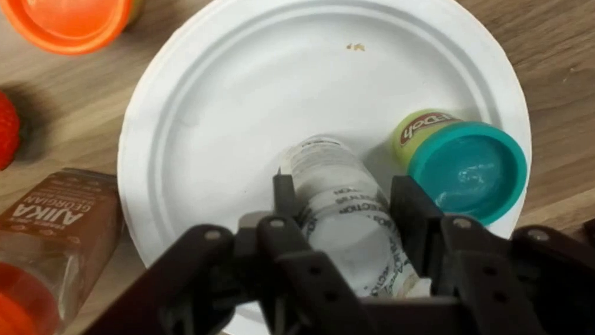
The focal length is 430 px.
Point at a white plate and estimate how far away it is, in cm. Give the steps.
Pixel: (253, 106)
Edge pixels: (119, 142), (499, 44)
Size in the image = sqrt((499 - 119)^2 + (142 - 44)^2) = 392 px
Physical size ≈ 19.3 cm
Depth = focal length * physical size / size in the image = 430 * 19.3 / 392 = 21.2 cm
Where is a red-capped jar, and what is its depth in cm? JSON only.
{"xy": [65, 211], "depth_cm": 19.9}
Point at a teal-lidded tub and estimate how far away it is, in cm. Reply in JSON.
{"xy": [466, 173], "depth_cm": 19.4}
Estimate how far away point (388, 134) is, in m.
0.241
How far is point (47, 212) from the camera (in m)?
0.195
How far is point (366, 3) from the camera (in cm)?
20.3
